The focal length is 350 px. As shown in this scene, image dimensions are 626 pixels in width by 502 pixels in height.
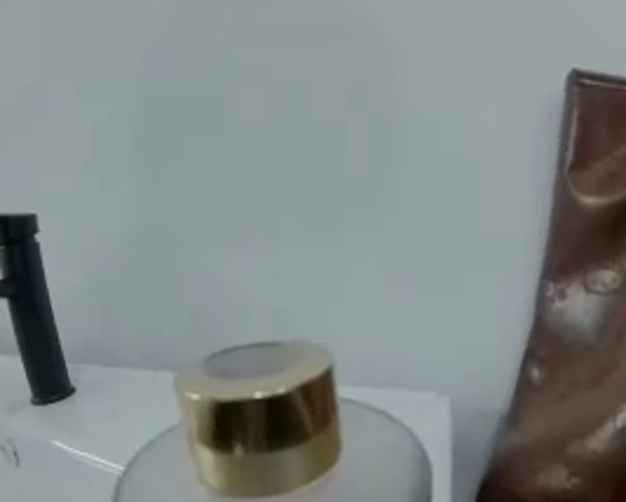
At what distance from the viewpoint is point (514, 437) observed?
0.179 meters

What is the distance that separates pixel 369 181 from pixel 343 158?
2.6 cm

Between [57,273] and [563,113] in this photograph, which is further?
[57,273]

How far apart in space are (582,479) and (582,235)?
12.9 centimetres

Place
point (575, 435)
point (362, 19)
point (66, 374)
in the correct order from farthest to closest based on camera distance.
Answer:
point (66, 374)
point (362, 19)
point (575, 435)

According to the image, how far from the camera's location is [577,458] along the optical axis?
0.449 ft

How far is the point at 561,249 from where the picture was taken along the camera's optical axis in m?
0.189

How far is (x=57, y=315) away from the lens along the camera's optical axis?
0.399 m

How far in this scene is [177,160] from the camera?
0.315m

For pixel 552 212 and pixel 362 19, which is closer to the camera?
pixel 552 212

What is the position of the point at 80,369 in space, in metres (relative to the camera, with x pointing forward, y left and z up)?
(0.333, 0.262, -0.122)

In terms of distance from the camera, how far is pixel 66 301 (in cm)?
38.9

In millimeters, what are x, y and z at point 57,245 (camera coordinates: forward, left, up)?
(394, 323, 22)

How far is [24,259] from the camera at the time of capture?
259mm

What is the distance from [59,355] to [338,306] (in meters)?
0.264

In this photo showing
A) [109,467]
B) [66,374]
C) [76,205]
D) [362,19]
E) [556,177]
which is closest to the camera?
[109,467]

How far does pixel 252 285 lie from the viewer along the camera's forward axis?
289 millimetres

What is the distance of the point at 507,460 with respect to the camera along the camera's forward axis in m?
0.171

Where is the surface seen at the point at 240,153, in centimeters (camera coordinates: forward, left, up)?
(29.0, 5.8, 8.1)

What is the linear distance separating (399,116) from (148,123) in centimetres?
23.3

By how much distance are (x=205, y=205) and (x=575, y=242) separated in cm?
27.2

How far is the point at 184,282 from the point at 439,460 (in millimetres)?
259

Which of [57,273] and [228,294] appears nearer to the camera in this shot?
[228,294]
